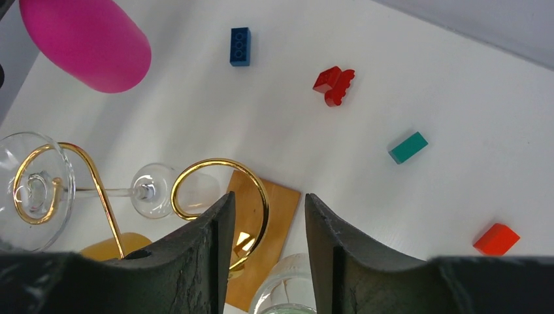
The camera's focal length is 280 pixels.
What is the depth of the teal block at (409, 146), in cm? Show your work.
Physical size ≈ 5.4 cm
Edge pixels: (393, 158), (422, 137)
Apparent size = √((422 - 393)² + (158 - 137)²) = 36 px
Distance = focal length · physical size / apparent size = 280 · 5.4 / 36 = 42.0 cm
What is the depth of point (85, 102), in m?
0.56
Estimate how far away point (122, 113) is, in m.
0.55
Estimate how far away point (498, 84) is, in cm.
44.0
